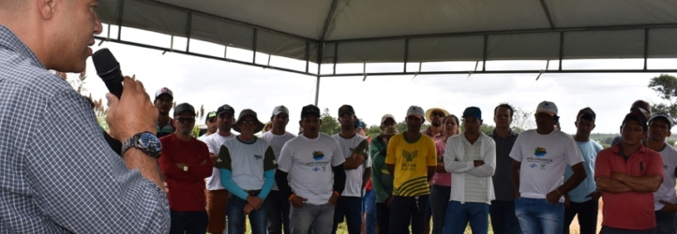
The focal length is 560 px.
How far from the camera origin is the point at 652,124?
19.2 feet

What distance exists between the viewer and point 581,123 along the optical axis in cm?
638

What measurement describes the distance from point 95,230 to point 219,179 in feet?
17.0

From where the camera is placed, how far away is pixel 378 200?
715 centimetres

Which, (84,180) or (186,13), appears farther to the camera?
(186,13)

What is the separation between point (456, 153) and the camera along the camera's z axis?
254 inches

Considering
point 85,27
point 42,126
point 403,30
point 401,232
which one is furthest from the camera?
point 403,30

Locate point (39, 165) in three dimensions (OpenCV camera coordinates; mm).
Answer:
(-560, 91, 1043)

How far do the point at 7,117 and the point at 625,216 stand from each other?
495 cm

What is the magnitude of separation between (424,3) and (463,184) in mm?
2424

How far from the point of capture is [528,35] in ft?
24.4

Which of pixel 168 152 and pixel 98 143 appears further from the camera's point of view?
pixel 168 152

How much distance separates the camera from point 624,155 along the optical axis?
504 cm

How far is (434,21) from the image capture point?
24.9 feet

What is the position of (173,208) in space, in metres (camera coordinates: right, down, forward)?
(-1.56, 0.87, 5.28)

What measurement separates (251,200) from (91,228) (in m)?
4.89

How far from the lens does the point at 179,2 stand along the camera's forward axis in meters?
6.80

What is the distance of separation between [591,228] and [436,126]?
268cm

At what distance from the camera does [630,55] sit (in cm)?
687

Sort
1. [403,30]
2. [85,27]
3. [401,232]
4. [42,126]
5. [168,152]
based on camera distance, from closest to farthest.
[42,126], [85,27], [168,152], [401,232], [403,30]

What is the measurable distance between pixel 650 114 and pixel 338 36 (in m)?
4.32

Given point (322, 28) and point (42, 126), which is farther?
point (322, 28)

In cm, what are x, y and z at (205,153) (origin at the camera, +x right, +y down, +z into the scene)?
(-133, 37, 559)
